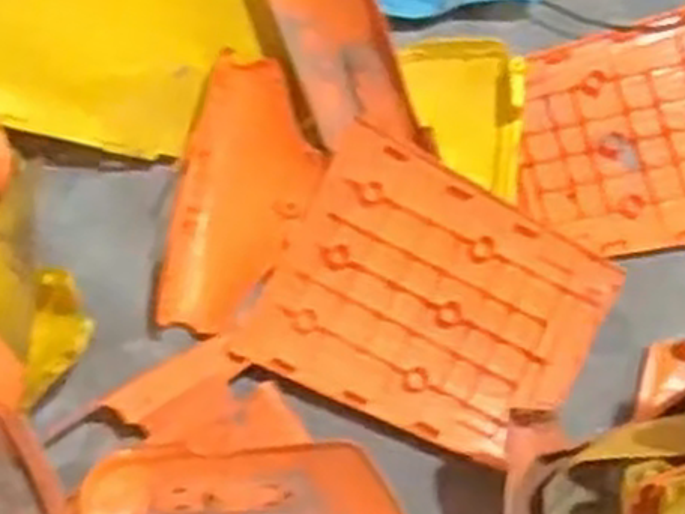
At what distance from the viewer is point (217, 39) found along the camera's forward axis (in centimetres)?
121.0

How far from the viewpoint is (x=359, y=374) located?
1151 millimetres

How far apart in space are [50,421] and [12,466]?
3.01 inches

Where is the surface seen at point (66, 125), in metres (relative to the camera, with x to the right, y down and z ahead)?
(-0.292, -0.141, 1.224)

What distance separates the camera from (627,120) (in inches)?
47.77

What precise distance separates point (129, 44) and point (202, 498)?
1.548 ft

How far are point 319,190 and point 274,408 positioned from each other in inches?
8.97

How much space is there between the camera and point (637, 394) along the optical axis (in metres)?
1.149

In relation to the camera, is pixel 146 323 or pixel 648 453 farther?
pixel 146 323

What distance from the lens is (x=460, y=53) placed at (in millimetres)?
1219

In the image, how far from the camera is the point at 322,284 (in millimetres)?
1162

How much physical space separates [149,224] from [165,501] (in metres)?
0.291

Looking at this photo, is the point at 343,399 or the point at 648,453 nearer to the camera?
the point at 648,453

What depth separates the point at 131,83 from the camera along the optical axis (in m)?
1.220

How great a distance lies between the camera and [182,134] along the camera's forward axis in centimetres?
124.1

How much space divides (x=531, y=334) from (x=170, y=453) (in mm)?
378

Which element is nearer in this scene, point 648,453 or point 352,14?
point 648,453

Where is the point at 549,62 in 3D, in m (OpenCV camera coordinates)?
(0.227, -0.214, 1.234)

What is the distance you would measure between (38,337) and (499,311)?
451 millimetres

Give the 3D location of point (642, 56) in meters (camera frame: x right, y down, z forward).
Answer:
(0.328, -0.219, 1.223)

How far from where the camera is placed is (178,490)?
45.79 inches
